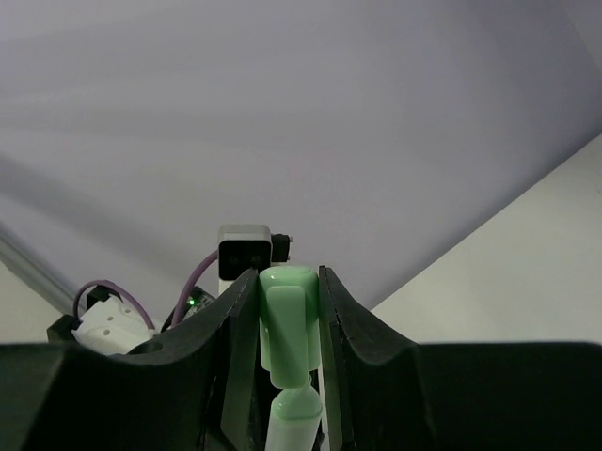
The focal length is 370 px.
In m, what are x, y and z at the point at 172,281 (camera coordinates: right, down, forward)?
(-0.259, 0.106, 0.739)

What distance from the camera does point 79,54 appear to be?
0.60m

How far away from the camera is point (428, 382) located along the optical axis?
3.2 centimetres

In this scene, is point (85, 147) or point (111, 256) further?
point (111, 256)

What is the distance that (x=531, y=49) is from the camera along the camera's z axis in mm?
633

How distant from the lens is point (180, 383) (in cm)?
5.2

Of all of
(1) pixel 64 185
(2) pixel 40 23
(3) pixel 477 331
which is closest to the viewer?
(3) pixel 477 331

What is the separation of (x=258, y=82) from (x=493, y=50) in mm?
409

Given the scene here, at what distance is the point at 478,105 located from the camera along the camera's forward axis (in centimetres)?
66.1

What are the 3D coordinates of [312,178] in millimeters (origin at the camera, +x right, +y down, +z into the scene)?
(19, -94, 699)

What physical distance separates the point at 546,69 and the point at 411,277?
44.7 cm

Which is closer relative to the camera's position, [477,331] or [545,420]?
[545,420]

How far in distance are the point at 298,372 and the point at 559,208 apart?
2.005 feet

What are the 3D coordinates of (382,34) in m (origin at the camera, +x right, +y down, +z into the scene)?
(0.135, -0.329, 0.626)

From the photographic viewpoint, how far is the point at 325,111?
0.66 m

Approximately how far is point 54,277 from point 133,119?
1.118 ft

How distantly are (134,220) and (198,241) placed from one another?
0.416 ft

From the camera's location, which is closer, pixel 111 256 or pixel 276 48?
pixel 276 48

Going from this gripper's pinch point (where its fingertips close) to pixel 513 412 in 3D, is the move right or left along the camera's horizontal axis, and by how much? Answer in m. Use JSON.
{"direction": "right", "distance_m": 0.022}

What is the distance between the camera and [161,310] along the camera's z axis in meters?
0.75

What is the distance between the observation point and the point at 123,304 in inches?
18.86

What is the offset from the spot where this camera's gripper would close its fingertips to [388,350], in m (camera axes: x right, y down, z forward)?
(0.021, 0.004, -0.080)

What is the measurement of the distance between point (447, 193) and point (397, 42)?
0.29 m

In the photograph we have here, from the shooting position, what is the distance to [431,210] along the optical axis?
0.72m

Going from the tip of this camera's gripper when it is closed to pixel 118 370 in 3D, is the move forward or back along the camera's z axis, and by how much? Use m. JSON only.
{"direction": "back", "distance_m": 0.109}

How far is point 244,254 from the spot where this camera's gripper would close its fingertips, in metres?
0.16

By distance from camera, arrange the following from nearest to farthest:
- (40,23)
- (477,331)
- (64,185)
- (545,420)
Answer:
1. (545,420)
2. (477,331)
3. (40,23)
4. (64,185)
